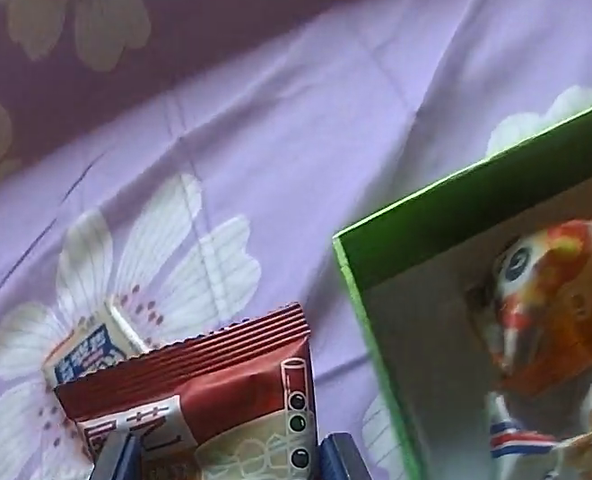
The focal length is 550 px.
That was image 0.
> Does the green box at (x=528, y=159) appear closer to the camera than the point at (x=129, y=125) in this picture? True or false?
true
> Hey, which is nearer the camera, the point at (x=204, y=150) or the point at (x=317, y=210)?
It's the point at (x=317, y=210).
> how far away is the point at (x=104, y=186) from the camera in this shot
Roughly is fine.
The point at (x=104, y=186) sits about 17 inches away.
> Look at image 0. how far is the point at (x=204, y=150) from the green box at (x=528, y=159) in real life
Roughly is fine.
approx 10 inches
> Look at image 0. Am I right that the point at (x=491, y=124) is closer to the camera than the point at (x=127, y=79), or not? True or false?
true
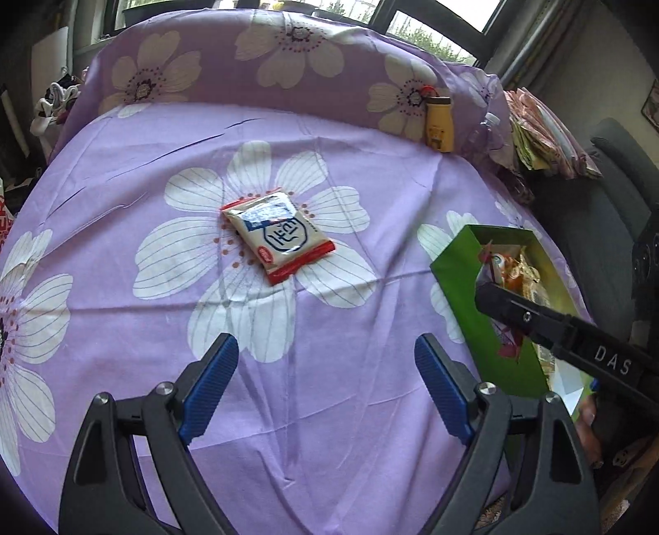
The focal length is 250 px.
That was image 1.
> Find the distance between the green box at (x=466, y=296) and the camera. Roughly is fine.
Around 9 inches.
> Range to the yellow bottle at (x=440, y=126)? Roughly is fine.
Looks like 19 inches.
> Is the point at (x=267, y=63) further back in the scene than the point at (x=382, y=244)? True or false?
true
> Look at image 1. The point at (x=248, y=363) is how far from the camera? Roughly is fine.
6 inches or so.
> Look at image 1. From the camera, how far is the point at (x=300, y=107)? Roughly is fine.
Estimated at 16 inches.
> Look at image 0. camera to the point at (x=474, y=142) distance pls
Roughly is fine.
Close to 12 inches.
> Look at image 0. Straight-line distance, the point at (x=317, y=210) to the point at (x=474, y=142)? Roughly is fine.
I get 4 inches.
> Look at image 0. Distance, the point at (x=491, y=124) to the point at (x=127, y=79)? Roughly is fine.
It comes to 15 inches.
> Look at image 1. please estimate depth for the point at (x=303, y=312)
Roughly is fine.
The point at (x=303, y=312) sits about 8 inches away.
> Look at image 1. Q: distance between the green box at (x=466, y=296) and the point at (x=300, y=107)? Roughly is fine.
Around 17 inches, point to point.
